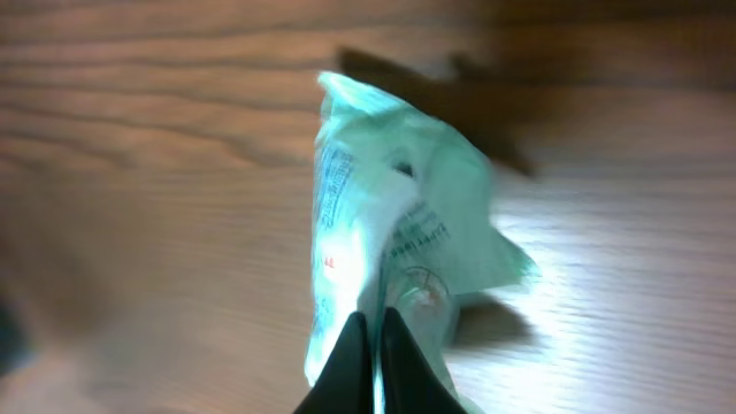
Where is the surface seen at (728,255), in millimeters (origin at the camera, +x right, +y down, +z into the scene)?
(91, 13, 93)

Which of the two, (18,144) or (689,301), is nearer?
(689,301)

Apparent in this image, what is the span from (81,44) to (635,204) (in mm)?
215

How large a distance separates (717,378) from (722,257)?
4.0 centimetres

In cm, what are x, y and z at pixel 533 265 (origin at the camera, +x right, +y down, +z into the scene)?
(5.2, 1.8, 11.5)

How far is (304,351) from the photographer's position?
18.0 centimetres

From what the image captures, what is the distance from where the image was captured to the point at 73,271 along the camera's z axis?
25.2 cm

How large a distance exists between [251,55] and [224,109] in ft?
0.082

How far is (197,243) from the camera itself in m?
0.181

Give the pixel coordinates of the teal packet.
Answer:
(391, 231)

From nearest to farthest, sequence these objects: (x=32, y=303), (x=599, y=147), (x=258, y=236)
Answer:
(x=599, y=147) < (x=258, y=236) < (x=32, y=303)

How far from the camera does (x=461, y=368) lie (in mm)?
143

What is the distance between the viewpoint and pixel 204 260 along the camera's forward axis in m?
0.184

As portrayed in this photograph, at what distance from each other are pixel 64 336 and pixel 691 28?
0.419m

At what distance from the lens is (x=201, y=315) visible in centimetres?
20.5

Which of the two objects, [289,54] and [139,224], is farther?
[139,224]

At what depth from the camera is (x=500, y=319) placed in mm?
127

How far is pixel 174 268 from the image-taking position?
19.8cm
